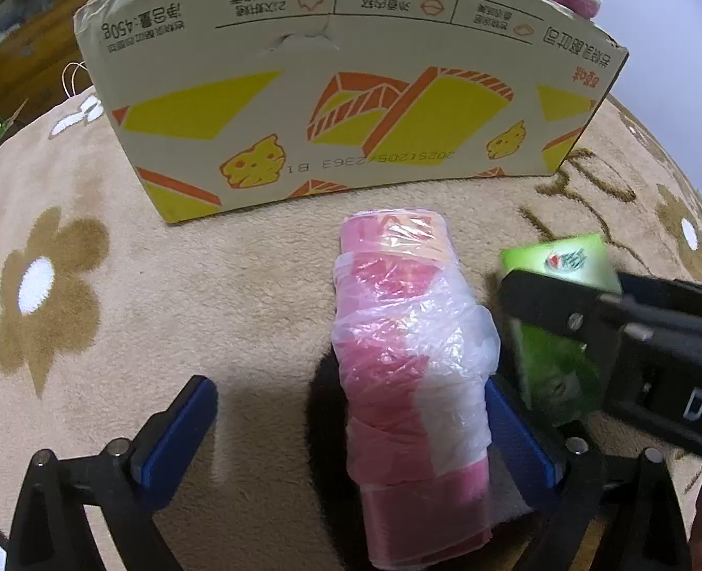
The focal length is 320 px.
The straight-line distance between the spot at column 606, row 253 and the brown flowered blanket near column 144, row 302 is 7.9 in.
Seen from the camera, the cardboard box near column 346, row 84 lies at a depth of 3.8 in.
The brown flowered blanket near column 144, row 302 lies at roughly 4.7 in from the camera.
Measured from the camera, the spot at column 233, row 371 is 4.4 in away.
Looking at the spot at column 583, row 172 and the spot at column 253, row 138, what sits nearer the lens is the spot at column 253, row 138.
